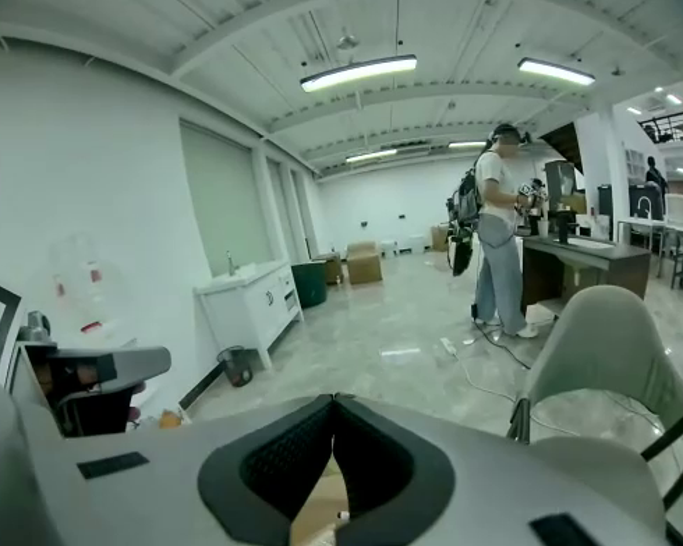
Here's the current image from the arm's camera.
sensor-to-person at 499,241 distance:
4 feet
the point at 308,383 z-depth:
4 feet
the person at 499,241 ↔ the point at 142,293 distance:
8 feet
